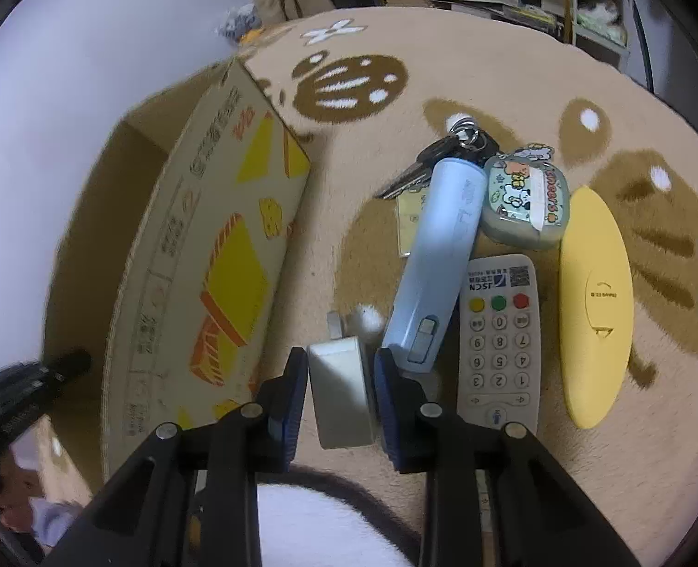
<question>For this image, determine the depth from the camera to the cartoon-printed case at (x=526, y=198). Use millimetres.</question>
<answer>Somewhere near 124 millimetres.</answer>
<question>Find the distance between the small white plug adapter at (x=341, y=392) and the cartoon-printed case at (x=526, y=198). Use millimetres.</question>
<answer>Roughly 133 millimetres.</answer>
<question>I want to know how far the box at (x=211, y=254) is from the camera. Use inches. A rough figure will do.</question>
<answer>The box at (x=211, y=254) sits about 5 inches away.</answer>
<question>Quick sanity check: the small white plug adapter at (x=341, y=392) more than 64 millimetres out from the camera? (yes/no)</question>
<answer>yes</answer>
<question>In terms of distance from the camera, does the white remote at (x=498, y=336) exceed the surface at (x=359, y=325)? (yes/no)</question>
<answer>no</answer>
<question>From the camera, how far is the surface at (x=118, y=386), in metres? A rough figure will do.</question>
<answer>Close to 0.07 metres.</answer>
